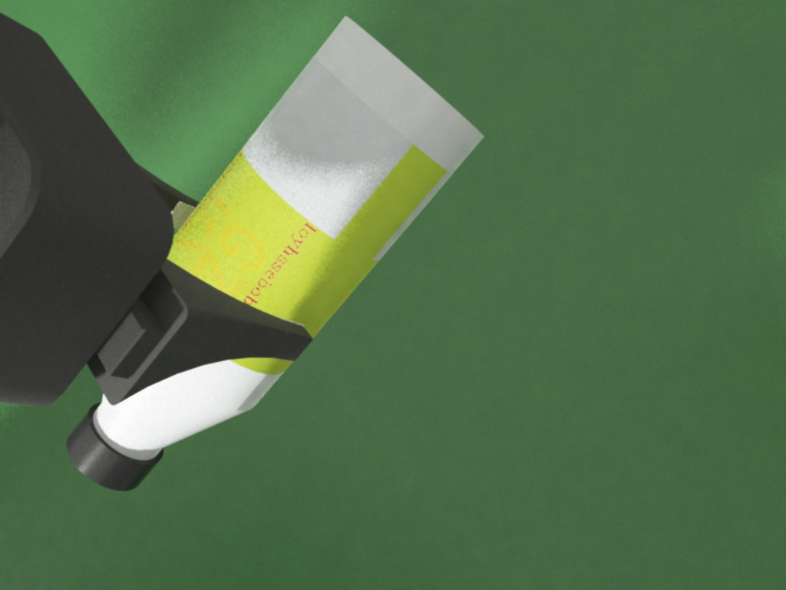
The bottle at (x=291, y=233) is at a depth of 232 millimeters.
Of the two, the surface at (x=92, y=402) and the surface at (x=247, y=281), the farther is the surface at (x=92, y=402).
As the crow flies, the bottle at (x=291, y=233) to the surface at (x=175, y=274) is 52 millimeters.
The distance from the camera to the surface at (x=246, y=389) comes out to 254 millimeters.
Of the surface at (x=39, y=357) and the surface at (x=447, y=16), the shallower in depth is the surface at (x=39, y=357).
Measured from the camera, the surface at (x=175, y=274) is 186 millimeters away.
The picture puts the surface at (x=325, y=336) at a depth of 1387 millimeters.
